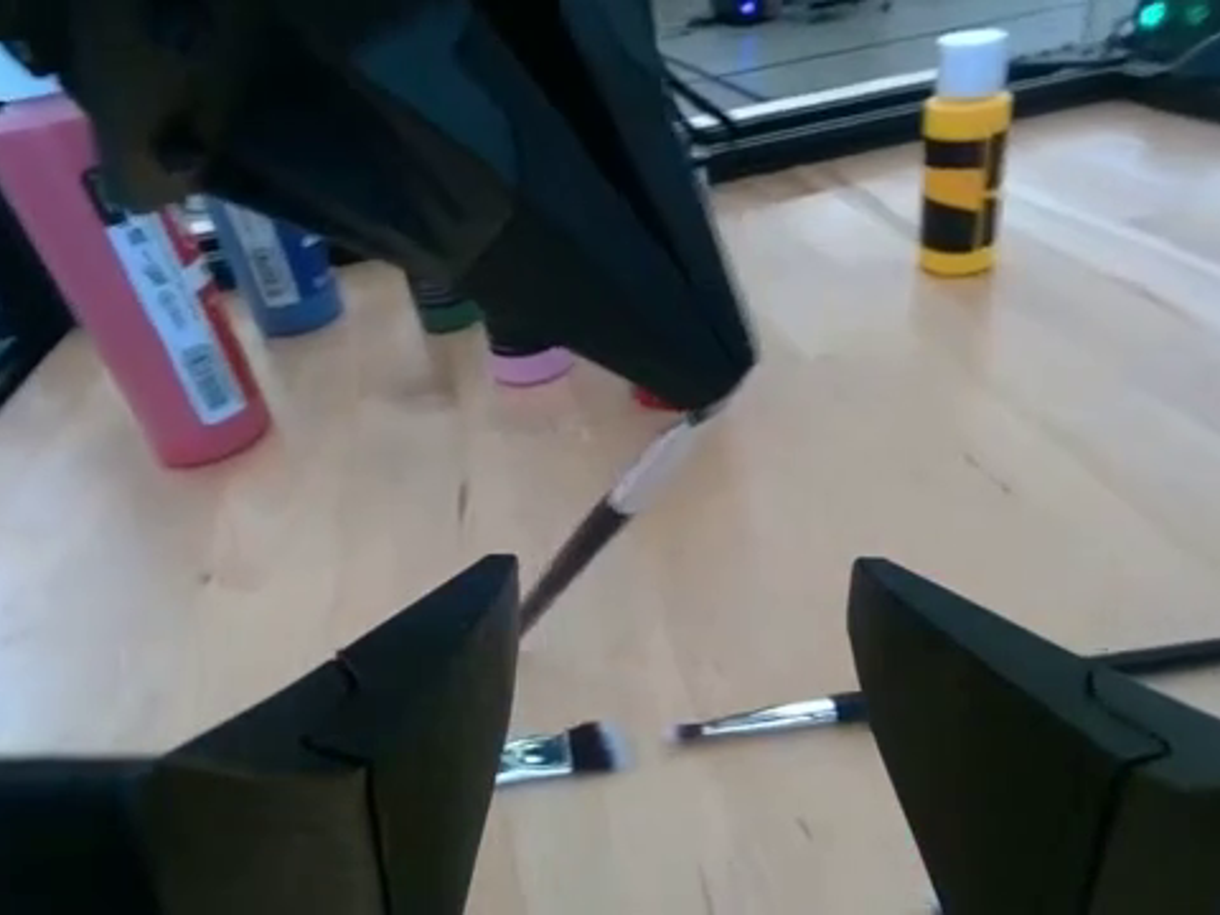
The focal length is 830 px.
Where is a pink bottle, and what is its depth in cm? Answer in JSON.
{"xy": [120, 255], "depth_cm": 28.9}
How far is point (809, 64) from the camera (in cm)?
467.5
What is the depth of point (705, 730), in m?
0.194
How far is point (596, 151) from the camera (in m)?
0.100
